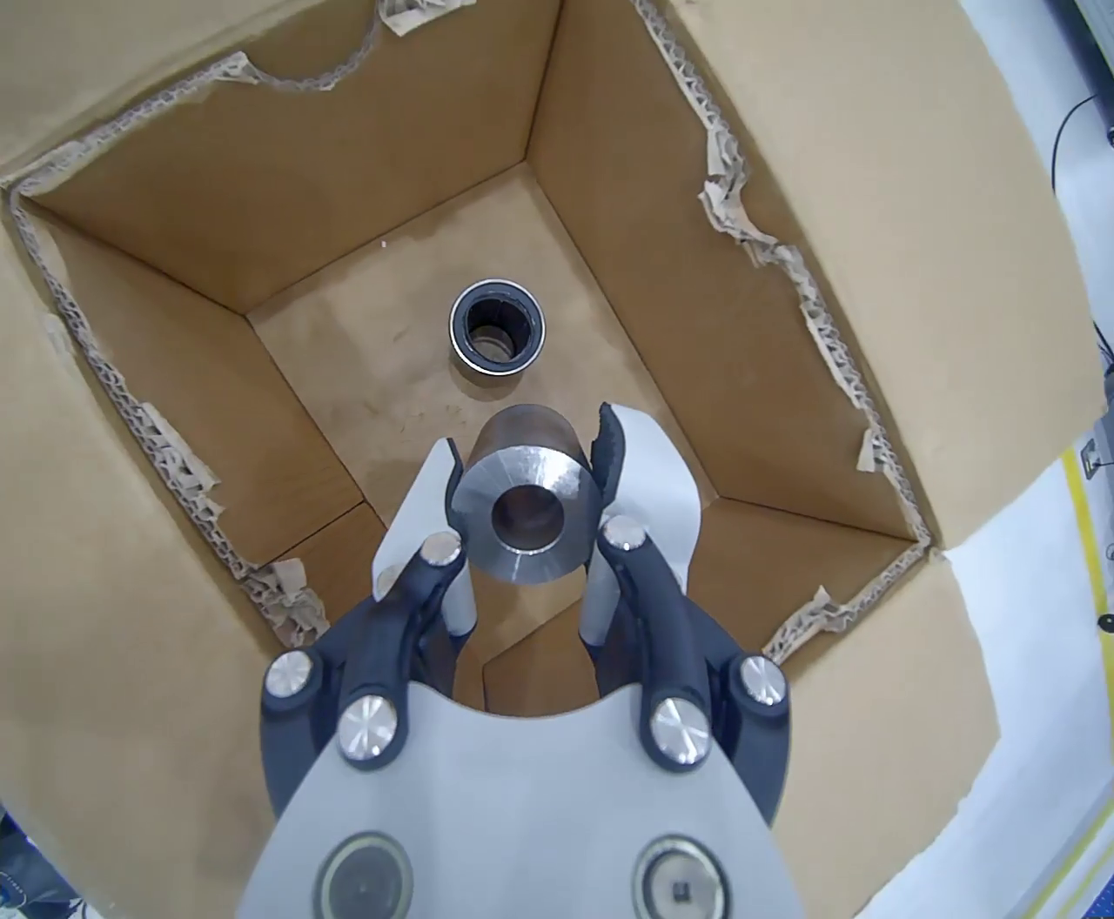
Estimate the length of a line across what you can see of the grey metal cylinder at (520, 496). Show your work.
Physical size ≈ 3.2 cm
Endpoints: (461, 516), (590, 474)
Apparent size = sqrt((590 - 461)^2 + (516 - 474)^2) = 136 px
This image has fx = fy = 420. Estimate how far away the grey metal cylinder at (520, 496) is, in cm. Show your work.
Distance from the camera = focal length * physical size / apparent size = 420 * 3.2 / 136 = 9.9 cm
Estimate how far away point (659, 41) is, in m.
0.146
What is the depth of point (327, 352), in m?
0.267
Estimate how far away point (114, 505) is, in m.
0.116
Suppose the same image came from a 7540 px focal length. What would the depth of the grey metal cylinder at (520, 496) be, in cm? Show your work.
Distance from the camera = focal length * physical size / apparent size = 7540 * 3.2 / 136 = 177.4 cm
